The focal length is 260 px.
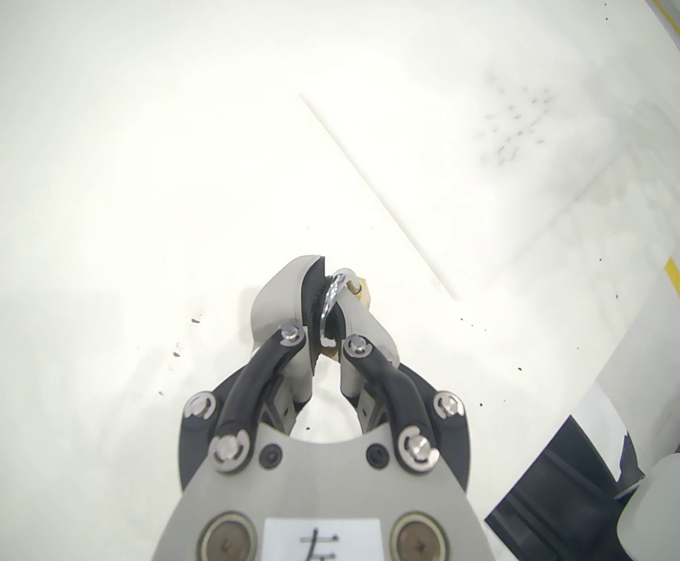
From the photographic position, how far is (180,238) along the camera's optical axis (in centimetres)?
16.3

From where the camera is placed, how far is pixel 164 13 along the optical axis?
0.560ft

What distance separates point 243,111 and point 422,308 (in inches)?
7.53

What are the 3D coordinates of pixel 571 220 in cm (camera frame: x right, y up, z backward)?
(21.9, 5.5, -21.8)

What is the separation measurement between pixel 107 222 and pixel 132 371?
9.6 cm

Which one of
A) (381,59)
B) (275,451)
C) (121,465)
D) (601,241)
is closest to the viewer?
(275,451)

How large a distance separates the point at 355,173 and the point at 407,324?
4.59 inches

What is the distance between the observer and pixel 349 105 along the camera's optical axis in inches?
7.39

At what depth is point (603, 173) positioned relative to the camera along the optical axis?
23.0 centimetres

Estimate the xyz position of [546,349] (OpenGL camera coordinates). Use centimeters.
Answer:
(18.3, -5.8, -20.6)

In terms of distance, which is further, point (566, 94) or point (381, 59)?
point (566, 94)

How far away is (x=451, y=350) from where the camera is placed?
19.0 centimetres

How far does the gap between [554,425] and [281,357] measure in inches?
10.32

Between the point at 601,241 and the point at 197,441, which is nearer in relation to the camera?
the point at 197,441

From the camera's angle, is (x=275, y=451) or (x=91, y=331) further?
(x=91, y=331)

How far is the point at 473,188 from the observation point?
200 millimetres

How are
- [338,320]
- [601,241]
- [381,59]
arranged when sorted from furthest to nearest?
[601,241], [381,59], [338,320]

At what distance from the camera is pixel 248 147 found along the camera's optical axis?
0.570ft

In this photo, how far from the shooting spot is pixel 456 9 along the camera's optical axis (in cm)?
21.1

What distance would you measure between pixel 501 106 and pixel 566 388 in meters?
0.253

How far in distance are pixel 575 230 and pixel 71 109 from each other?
16.21 inches

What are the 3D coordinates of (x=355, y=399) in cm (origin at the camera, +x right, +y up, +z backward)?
(0.9, -4.5, -9.5)

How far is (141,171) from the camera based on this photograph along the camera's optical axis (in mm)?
162
